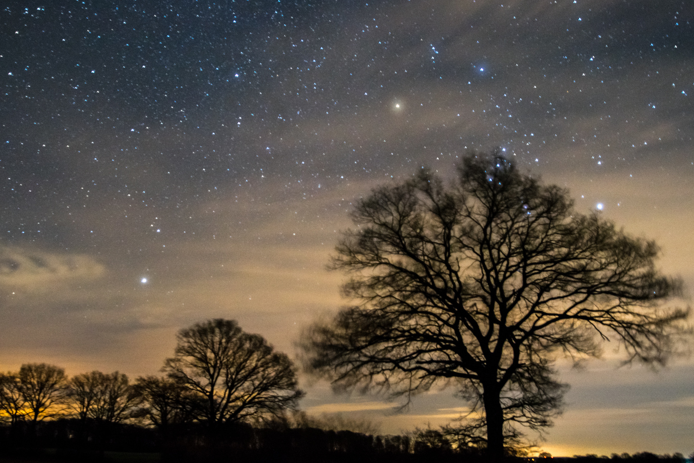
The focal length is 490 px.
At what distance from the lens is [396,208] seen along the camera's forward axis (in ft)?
56.2

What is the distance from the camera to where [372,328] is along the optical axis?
1547cm

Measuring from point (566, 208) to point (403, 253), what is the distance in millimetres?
5404

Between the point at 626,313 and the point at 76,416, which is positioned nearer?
the point at 626,313

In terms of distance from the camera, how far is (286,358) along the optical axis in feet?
133

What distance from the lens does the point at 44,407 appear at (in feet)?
183

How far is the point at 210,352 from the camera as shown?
39.5m

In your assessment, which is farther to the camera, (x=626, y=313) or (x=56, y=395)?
(x=56, y=395)

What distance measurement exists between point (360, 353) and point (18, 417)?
57.1 metres

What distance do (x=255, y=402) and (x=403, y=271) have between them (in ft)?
87.6

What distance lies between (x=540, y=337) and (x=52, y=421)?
2363 inches

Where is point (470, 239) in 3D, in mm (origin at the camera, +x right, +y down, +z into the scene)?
(4199, 259, 16614)

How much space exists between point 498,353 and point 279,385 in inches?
1067

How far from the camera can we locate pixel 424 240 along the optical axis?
16.8m

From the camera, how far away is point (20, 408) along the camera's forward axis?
55.2 m

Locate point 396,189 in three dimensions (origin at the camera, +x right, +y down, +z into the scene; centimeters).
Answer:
(175, -147, 1719)

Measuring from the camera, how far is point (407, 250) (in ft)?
55.0

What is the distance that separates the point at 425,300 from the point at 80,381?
5685cm

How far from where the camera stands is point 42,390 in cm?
5614

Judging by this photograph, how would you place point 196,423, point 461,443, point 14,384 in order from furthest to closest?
point 14,384 → point 196,423 → point 461,443

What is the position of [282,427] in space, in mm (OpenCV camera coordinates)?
(-2778, 8466, 20895)

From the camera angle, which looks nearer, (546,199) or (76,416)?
(546,199)

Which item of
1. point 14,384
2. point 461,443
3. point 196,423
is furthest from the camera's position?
point 14,384
